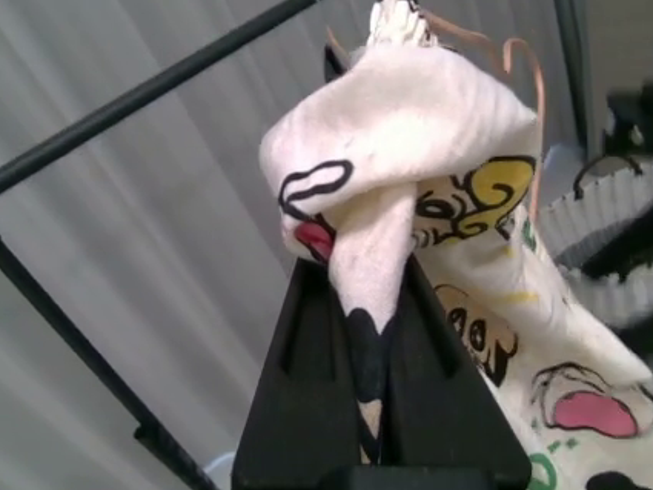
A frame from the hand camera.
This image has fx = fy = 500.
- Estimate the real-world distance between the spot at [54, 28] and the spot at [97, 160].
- Approx. 11.2 in.
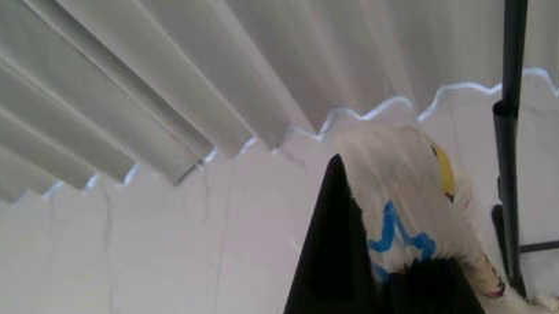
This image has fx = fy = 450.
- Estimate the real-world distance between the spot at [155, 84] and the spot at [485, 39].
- Approx. 38.0 in.
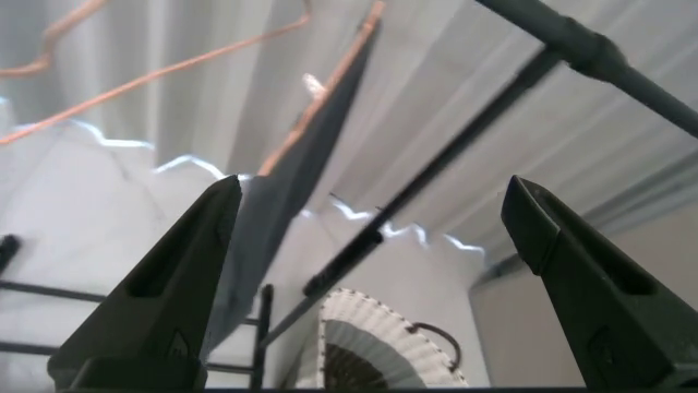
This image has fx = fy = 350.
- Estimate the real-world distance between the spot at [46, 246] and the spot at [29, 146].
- Approx. 14.3 in.
